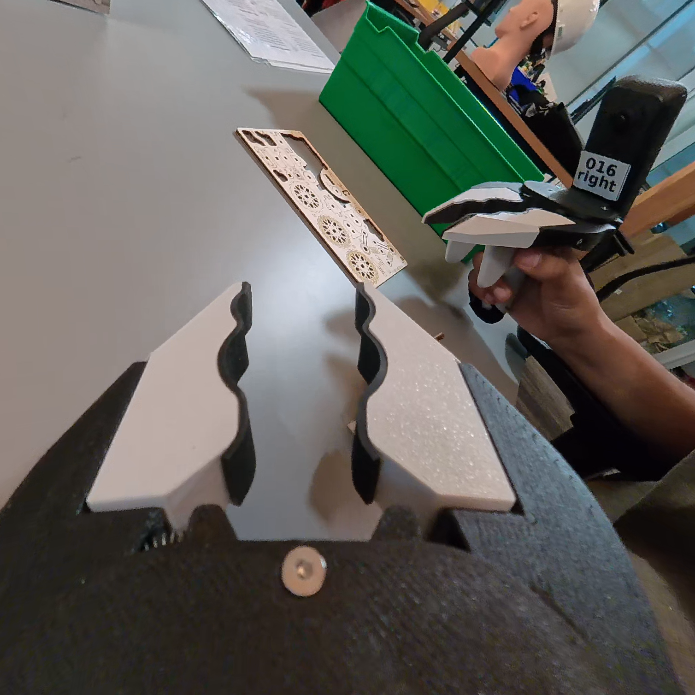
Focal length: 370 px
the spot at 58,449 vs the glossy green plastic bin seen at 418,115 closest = spot at 58,449
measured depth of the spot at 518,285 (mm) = 343
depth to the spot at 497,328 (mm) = 432
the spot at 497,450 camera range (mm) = 76
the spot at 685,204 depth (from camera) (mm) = 2212
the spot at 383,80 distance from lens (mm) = 379
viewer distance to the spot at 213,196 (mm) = 221
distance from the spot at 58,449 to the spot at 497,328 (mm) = 428
